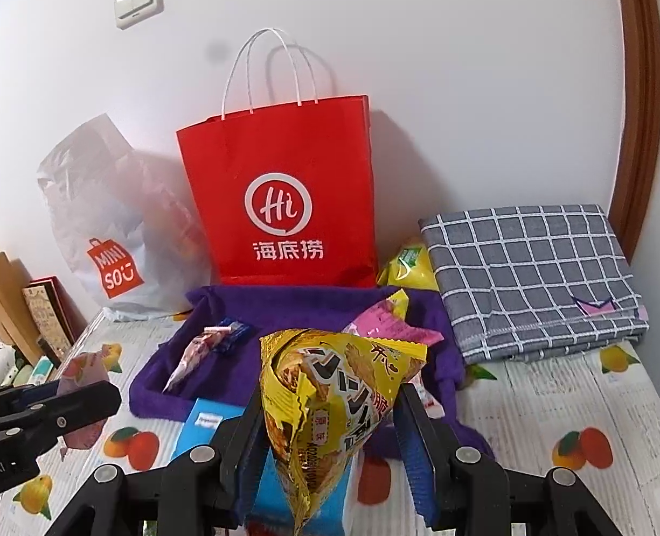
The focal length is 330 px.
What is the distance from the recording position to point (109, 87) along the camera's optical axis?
41.0 cm

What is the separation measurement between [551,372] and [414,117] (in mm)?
382

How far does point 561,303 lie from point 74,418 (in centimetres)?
49.7

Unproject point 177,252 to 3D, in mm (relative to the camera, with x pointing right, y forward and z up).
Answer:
(-217, 439, 26)

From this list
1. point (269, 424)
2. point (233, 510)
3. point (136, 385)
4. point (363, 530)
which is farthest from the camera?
point (136, 385)

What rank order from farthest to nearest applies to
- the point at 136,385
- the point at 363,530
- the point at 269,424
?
the point at 136,385 → the point at 363,530 → the point at 269,424

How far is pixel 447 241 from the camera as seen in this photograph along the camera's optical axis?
43.9cm

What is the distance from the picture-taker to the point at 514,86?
1.246 ft

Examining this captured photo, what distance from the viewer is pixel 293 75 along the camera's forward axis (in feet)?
1.345

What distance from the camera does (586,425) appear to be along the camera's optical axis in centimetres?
24.3

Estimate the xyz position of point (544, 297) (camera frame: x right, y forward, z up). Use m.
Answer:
(0.283, 0.373, -0.031)

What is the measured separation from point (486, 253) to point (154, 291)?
18.76 inches

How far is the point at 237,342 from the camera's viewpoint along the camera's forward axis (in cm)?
40.7

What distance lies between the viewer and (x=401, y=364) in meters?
0.107

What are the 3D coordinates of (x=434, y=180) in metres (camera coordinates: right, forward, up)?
(0.157, 0.476, 0.136)

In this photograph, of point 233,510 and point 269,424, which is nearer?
point 233,510

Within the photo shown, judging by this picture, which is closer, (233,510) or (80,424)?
(233,510)

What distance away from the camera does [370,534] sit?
20.2cm

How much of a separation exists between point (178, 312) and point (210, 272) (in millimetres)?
82

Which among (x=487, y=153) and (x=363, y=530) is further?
(x=487, y=153)

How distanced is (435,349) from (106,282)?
475 mm

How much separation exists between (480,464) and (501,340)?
1.010ft

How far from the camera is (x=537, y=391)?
0.296m
